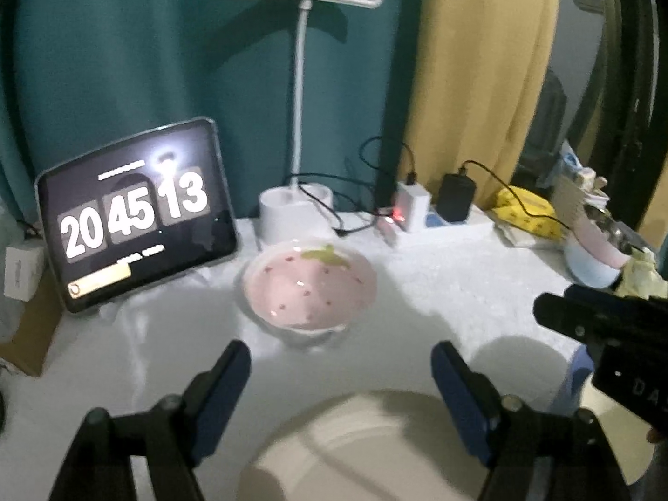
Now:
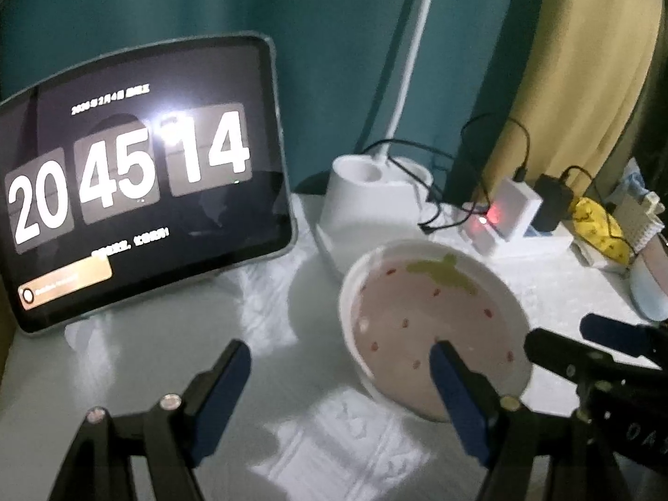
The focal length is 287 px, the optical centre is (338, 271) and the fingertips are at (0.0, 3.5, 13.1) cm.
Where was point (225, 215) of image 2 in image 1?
[196, 236]
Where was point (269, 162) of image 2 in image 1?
[219, 201]
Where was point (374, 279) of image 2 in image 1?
[276, 264]
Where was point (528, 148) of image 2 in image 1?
[412, 157]
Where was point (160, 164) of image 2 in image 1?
[156, 208]
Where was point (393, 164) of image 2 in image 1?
[301, 190]
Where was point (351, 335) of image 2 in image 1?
[261, 299]
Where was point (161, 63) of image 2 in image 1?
[149, 145]
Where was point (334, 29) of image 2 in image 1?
[249, 105]
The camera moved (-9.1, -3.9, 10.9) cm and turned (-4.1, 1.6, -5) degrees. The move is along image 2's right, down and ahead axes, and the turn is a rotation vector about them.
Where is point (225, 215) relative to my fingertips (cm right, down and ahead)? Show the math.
Same point in image 1: (196, 236)
Lens distortion: too large to triangulate
Depth by eye ≈ 18.7 cm
Right of the camera ≈ -7.9 cm
Down from the camera ≈ -3.9 cm
Offset = (right, down, depth) - fingertips = (-7.9, -3.9, 18.7) - (0.0, 3.5, 13.1) = (-7.9, -7.4, 5.6) cm
If I closed now, would that point be between the fingertips? no
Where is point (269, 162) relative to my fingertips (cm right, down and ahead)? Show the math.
Same point in image 1: (219, 201)
Lens distortion: too large to triangulate
Depth by eye ≈ 19.3 cm
Right of the camera ≈ -5.0 cm
Down from the camera ≈ -7.9 cm
Offset = (right, down, depth) - fingertips = (-5.0, -7.9, 19.3) - (0.0, 3.5, 13.1) = (-5.0, -11.4, 6.2) cm
If I closed now, would that point be between the fingertips? no
